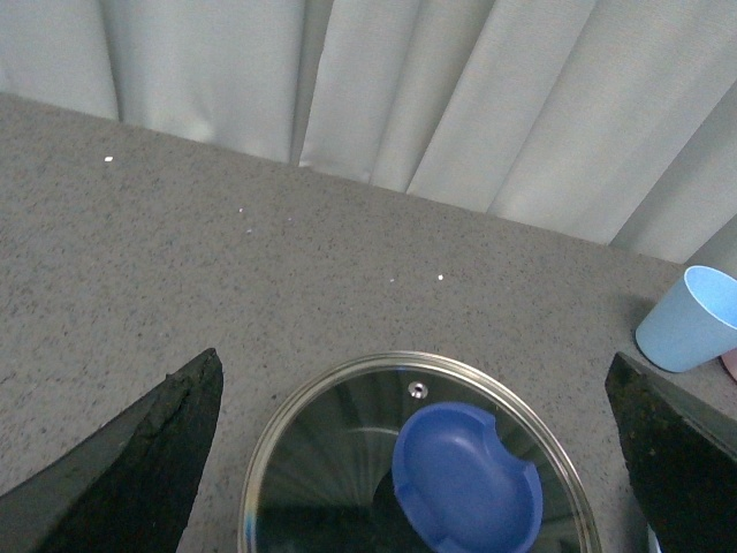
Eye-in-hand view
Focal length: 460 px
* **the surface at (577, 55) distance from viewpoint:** 418 millimeters.
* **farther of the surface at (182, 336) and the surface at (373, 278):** The surface at (373, 278).
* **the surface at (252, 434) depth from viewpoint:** 294 millimeters.
